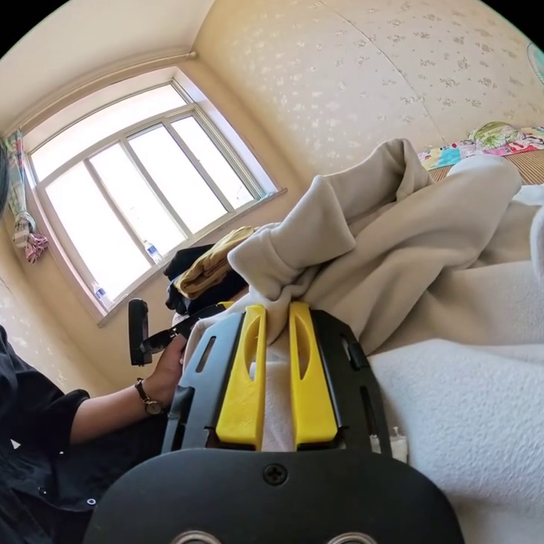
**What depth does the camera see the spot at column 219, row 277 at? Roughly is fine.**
0.7 m.

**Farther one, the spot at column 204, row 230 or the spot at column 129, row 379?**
The spot at column 204, row 230.

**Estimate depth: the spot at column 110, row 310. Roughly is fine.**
1.5 m.

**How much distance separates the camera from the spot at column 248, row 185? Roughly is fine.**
2.4 m.

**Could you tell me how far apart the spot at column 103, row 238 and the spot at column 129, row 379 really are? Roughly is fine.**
1.3 m.

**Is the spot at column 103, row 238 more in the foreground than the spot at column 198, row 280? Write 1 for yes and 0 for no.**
0

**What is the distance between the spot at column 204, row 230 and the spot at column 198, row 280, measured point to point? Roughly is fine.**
1.5 m.

